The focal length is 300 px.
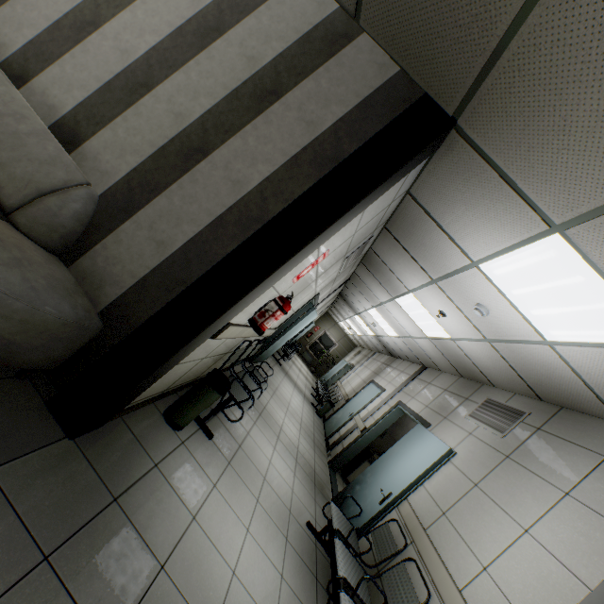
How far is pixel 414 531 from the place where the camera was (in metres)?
3.43

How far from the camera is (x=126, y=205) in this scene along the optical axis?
2.11 m

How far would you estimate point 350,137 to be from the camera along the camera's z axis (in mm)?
2102

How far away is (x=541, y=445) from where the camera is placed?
3264mm

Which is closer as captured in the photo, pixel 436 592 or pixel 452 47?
pixel 452 47

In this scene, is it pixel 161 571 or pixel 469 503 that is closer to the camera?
pixel 161 571

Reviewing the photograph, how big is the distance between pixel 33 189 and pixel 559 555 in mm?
4565

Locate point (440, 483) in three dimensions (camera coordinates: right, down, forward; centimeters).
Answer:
(177, 232, 386)

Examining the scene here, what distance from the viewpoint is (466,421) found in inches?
180

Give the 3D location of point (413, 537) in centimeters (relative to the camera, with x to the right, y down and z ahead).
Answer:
(125, 263, 337)

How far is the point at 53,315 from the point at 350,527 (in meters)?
3.89

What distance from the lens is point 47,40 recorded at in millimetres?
2264

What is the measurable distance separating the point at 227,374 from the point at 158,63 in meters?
4.40

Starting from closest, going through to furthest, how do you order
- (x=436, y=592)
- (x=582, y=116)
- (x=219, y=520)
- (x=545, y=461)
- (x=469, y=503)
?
1. (x=582, y=116)
2. (x=219, y=520)
3. (x=436, y=592)
4. (x=545, y=461)
5. (x=469, y=503)

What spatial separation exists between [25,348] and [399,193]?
123 inches

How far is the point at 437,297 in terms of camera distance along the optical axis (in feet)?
13.9

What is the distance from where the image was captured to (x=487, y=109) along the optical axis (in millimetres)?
1816

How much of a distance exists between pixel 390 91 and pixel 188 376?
3106 mm

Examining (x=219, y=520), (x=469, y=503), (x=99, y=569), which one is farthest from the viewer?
(x=469, y=503)

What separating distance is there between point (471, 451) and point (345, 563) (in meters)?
2.16

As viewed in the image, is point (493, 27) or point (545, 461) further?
point (545, 461)

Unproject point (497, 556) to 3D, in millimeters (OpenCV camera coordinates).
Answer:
(1702, 2211, 2625)

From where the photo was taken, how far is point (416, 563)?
9.85ft
